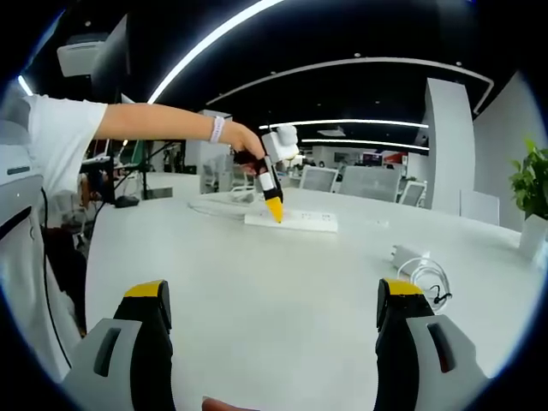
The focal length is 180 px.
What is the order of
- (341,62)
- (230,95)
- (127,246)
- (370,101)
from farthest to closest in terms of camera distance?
(230,95) → (370,101) → (341,62) → (127,246)

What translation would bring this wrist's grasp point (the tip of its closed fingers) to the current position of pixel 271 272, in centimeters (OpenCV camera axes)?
(-1.5, 3.1, 9.0)

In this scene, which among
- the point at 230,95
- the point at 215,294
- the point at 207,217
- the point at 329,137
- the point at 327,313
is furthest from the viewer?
the point at 329,137

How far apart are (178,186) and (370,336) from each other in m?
2.294

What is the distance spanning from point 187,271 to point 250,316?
4.14 inches

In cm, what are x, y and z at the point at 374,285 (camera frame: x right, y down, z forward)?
(12.5, 10.0, 18.3)

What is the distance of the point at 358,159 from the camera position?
4.825 m

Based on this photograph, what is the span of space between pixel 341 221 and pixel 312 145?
540.3cm

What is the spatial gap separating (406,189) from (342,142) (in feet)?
13.770

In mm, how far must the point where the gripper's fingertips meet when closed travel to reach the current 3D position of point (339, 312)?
75

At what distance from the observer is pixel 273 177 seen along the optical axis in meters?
0.382

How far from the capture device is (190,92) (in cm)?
347.8

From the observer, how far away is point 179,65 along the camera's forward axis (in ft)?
6.439

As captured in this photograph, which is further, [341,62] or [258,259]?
[341,62]

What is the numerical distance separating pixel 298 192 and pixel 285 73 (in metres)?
2.816

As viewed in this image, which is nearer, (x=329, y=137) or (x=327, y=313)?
(x=327, y=313)

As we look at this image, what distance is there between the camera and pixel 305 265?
23.9cm

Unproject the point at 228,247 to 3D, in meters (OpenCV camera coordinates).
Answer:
(-0.073, 0.068, 0.281)

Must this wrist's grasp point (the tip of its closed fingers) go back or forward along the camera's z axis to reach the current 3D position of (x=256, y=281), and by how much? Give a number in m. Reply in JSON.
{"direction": "forward", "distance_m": 0.069}

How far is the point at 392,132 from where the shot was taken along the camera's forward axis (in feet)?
13.660

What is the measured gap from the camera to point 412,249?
186mm

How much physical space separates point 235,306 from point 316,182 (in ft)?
6.383

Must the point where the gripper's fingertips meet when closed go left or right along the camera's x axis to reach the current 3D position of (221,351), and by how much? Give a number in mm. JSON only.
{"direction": "left", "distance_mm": 50}

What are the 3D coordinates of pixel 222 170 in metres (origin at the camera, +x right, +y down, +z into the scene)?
(-1.228, -0.814, 4.166)

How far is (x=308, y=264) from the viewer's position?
241 millimetres

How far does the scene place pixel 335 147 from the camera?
16.830ft

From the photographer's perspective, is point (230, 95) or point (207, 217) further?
point (230, 95)
